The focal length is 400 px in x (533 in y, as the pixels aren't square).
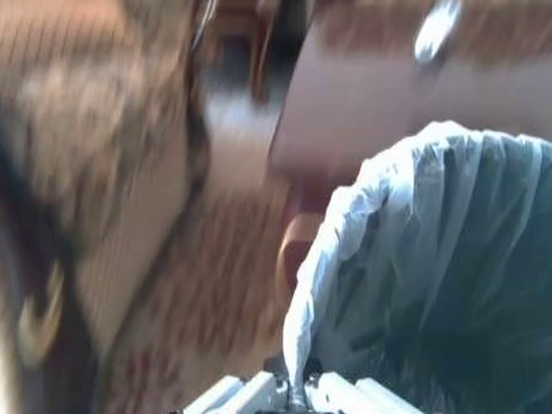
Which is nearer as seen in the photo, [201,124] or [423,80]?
[423,80]

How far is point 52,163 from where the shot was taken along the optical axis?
2.264 ft

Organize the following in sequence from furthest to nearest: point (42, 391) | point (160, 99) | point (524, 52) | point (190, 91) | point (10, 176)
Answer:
point (190, 91)
point (160, 99)
point (524, 52)
point (42, 391)
point (10, 176)

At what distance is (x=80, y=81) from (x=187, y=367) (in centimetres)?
56.7

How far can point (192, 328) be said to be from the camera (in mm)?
1039

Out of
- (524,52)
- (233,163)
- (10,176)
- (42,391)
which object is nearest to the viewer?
(10,176)

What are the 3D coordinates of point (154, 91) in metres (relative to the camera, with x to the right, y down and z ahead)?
(-0.298, -0.212, 0.968)

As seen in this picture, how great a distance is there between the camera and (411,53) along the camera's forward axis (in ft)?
2.681

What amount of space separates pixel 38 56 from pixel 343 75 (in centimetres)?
74.0

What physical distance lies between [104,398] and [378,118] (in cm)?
77.2

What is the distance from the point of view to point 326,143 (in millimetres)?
565

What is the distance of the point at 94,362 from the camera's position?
86.8cm

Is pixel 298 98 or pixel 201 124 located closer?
pixel 298 98

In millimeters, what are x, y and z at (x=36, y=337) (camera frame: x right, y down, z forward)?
(-413, 169, 660)

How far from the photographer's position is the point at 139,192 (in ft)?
3.224

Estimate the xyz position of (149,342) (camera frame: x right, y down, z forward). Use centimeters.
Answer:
(-33.3, 26.7, 101.3)

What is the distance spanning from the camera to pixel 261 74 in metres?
1.865

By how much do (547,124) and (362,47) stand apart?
0.387 metres

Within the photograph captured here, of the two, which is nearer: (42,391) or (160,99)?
(42,391)

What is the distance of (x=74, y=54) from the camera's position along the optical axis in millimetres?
990

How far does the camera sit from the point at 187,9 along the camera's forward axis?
1175mm

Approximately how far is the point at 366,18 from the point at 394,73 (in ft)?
1.058

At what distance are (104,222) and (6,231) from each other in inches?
9.10
